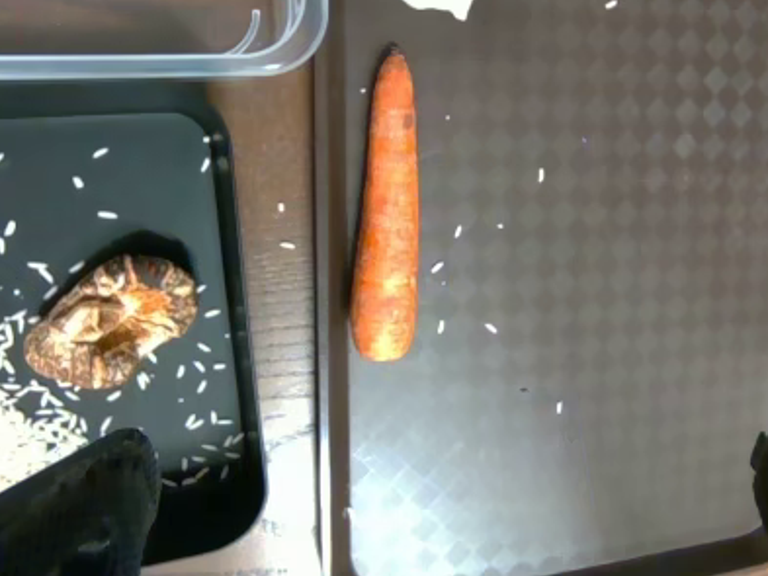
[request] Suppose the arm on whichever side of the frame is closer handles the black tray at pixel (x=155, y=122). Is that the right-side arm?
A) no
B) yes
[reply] A
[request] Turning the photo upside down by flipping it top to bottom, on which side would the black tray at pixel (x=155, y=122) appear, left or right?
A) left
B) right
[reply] A
